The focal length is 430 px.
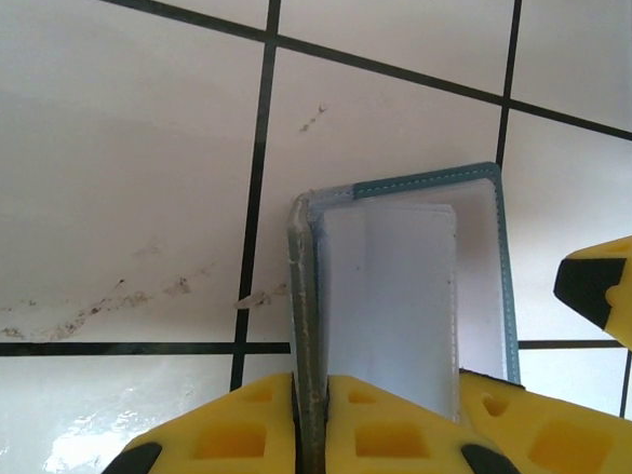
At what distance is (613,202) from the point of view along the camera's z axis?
204mm

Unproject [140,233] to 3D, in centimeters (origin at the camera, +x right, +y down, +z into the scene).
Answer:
(-5.2, -0.1, 12.4)

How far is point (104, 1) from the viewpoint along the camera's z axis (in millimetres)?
117

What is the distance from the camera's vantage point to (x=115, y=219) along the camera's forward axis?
121mm

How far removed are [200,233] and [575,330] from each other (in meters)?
0.176

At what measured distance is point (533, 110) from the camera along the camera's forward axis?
0.593ft

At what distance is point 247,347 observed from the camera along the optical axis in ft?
0.457

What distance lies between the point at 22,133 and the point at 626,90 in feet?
0.802

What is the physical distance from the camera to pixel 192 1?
4.96 inches

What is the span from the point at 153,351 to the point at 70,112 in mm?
73

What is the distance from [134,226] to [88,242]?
0.013 metres

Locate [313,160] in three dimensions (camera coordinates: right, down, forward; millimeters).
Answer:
(-1, -26, 144)

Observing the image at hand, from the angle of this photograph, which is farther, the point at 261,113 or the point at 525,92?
the point at 525,92

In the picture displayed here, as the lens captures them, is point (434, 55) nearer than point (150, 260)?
No

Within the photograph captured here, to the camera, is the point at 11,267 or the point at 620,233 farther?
the point at 620,233

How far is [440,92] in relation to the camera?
0.162 metres

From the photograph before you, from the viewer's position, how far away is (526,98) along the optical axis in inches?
7.04
